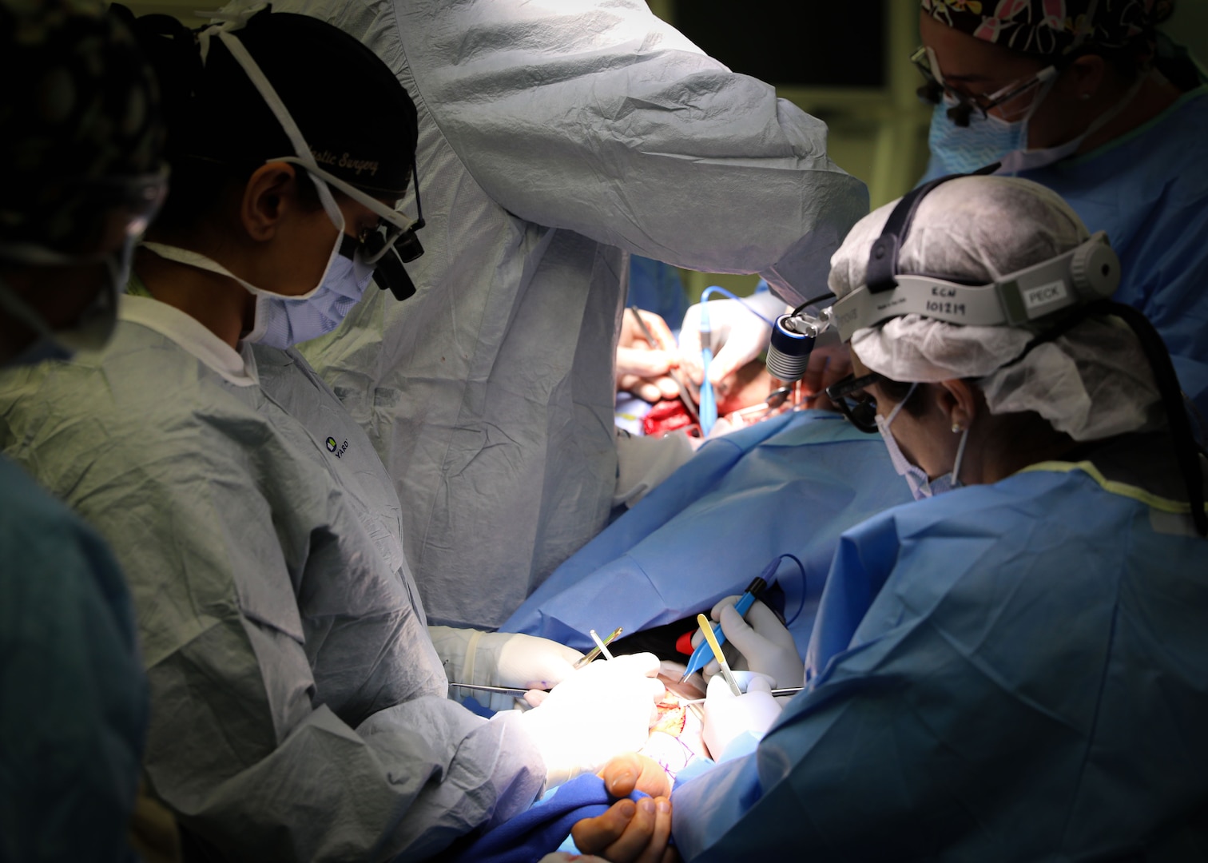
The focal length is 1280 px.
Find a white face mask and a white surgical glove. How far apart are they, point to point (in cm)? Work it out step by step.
White face mask: pixel (314, 176), depth: about 85.9 cm
White surgical glove: pixel (500, 662), depth: about 109.8 cm
Gap across the image: about 38.6 cm
Depth gap = 109.8 - 85.9 = 23.9 cm
Straight-line distance = sqrt(gap across the image^2 + depth gap^2) = sqrt(38.6^2 + 23.9^2) = 45.4 cm
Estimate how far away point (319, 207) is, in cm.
87.9
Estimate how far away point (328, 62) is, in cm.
85.4
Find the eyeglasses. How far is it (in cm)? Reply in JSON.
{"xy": [969, 99], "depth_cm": 114.9}
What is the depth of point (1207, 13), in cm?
142.6
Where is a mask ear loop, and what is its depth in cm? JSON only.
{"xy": [280, 117], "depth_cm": 83.9}
